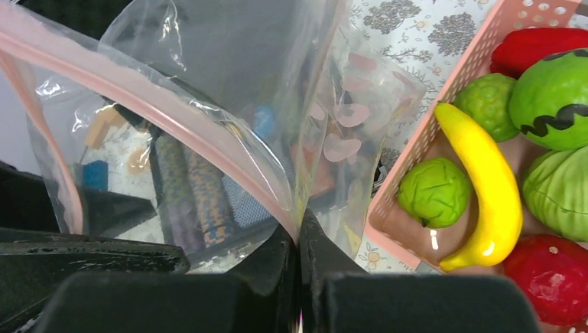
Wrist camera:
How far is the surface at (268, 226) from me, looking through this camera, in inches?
Around 15.9 inches.
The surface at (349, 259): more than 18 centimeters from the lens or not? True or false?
false
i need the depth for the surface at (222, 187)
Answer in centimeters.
Estimated at 43.9 centimeters.
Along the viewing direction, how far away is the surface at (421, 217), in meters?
Depth: 0.330 meters.
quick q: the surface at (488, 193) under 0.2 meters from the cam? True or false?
false
